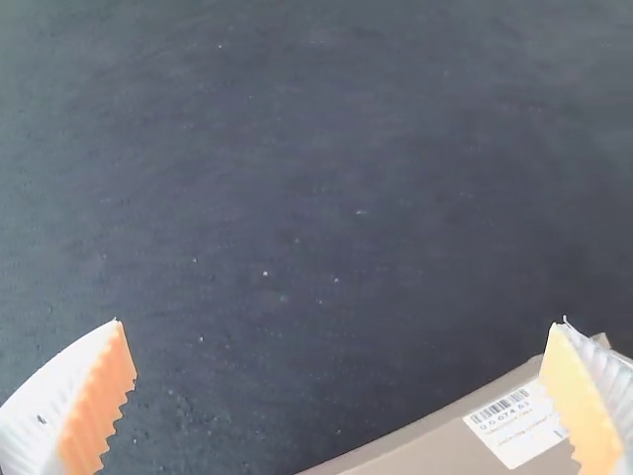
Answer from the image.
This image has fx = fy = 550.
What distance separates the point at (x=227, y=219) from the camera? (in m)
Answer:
0.325 m.
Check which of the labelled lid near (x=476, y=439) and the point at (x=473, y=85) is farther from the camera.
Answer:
The point at (x=473, y=85).
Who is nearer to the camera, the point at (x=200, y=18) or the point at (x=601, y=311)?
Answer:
The point at (x=601, y=311).
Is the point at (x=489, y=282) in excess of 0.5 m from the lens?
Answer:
No.
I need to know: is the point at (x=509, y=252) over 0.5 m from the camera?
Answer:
No.
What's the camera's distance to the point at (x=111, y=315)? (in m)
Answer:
0.303 m.
